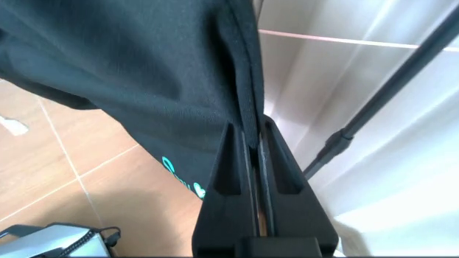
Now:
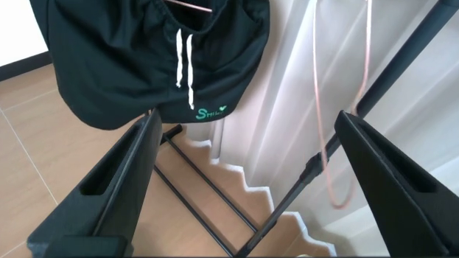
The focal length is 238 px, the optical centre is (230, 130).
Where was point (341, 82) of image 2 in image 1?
[376, 55]
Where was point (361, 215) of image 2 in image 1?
[379, 207]
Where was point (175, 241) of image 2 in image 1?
[182, 213]
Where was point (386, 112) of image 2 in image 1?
[426, 93]
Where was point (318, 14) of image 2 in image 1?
out of view
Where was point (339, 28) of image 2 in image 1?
out of view
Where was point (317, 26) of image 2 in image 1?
out of view
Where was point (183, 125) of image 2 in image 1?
hidden
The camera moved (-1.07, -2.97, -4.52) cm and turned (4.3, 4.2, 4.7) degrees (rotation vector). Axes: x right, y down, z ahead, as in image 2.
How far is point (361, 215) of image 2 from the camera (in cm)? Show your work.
Same point in image 1: (379, 207)
Lens distortion: small
With the camera's turn undone = (379, 207) rotated by (-4.3, -4.2, -4.7) degrees = (365, 212)
Parallax in x = 365 - 361 = 4 px, too small to triangulate
Depth ≈ 83.5 cm
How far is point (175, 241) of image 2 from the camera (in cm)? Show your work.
Same point in image 1: (182, 213)
Lens distortion: small
With the camera's turn undone = (182, 213) rotated by (-4.3, -4.2, -4.7) degrees = (170, 240)
Parallax in x = 170 - 175 = -5 px, too small to triangulate
Depth ≈ 111.7 cm
